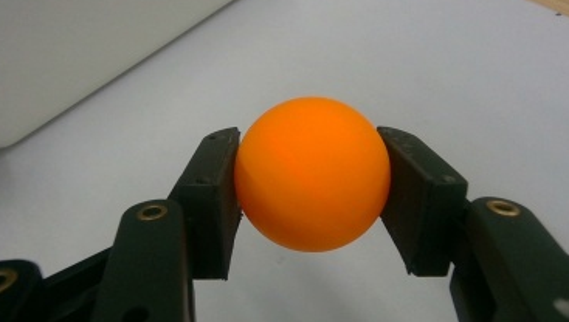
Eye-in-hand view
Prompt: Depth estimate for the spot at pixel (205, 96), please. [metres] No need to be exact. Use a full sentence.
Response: Looking through the camera, the spot at pixel (205, 96) is about 0.24 metres away.

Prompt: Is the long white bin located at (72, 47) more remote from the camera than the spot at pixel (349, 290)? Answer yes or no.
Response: Yes.

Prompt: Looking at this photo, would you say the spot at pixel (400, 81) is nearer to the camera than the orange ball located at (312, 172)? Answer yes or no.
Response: No.

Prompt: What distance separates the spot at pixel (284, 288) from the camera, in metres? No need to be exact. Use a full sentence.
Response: Looking through the camera, the spot at pixel (284, 288) is about 0.17 metres away.

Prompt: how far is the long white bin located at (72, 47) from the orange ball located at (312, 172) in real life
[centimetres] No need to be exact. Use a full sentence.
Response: The vector from the orange ball located at (312, 172) to the long white bin located at (72, 47) has a length of 22 centimetres.

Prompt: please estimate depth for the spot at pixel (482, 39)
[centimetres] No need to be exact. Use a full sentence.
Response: The distance between the lens and the spot at pixel (482, 39) is 23 centimetres.

